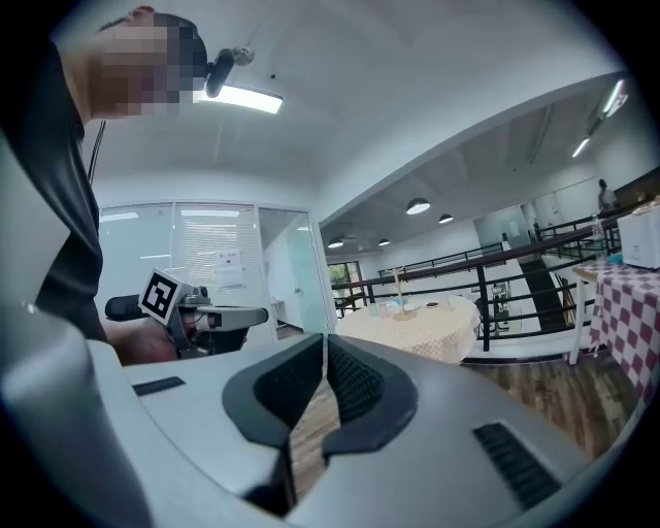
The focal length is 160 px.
[request] When you look at this photo, can you tell me which of the two, the surface at <232, 172> or the table at <419, 330>, is positioned farther away from the camera that took it?
[reply] the surface at <232, 172>
[request] For the surface at <343, 132> and the surface at <328, 163>, which is farther from the camera?
[reply] the surface at <328, 163>
[request] Tell me whether the surface at <205, 175> is closer to the camera than the surface at <435, 141>. Answer yes or no.
[reply] no
[request] How far from the camera would you say the surface at <358, 192> is, in m?
[reply] 2.10 m
[request] Range to the surface at <261, 260>, in m?
[reply] 2.08 m
